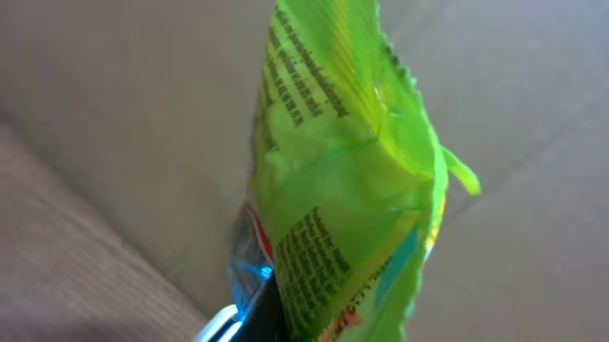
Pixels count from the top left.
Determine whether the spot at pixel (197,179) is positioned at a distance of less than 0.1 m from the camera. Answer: no
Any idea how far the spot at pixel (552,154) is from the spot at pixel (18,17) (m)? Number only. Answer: 0.51
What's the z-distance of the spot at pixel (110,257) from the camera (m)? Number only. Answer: 0.29
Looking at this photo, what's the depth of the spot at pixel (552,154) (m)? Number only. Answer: 0.23
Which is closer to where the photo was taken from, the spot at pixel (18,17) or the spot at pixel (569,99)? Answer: spot at pixel (569,99)
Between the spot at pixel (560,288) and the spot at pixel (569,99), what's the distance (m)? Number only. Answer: 0.15
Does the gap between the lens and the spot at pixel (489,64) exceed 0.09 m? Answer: yes
